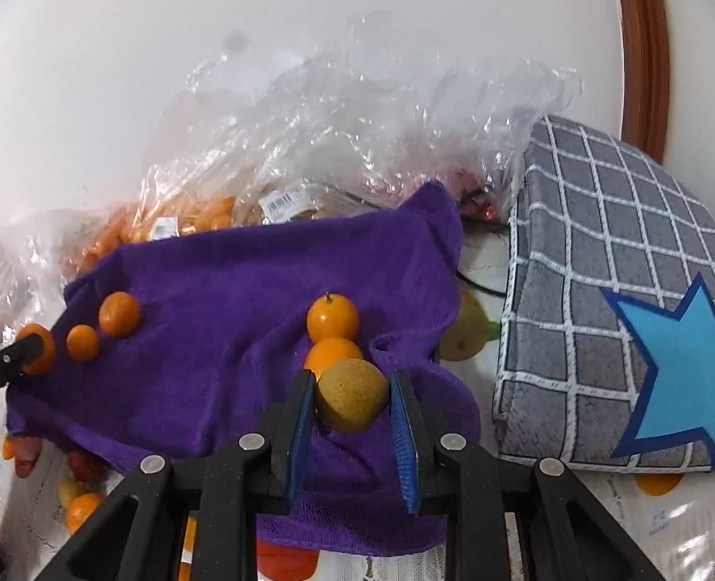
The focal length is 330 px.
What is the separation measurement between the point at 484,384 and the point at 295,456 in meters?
0.134

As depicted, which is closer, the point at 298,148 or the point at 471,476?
the point at 471,476

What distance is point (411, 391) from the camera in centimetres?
10.1

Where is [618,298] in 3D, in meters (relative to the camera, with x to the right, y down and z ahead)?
(0.172, 0.004, 0.166)

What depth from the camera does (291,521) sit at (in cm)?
10.5

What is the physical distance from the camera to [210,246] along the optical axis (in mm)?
281

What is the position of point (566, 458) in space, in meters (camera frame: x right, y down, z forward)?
(0.094, 0.074, 0.111)

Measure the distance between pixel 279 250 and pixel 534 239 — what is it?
0.653 ft

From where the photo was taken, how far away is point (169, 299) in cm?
26.6

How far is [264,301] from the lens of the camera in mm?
243

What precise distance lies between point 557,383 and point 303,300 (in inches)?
6.87

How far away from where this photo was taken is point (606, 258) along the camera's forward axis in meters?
0.185

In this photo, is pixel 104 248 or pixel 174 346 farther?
pixel 104 248

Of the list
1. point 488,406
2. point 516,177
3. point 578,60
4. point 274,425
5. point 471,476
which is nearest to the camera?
point 471,476

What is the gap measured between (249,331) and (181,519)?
16.8cm

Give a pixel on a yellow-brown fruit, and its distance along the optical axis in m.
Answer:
(352, 395), 0.104 m

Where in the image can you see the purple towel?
[217,296]

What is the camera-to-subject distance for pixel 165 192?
350 millimetres

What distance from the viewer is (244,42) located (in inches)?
11.78
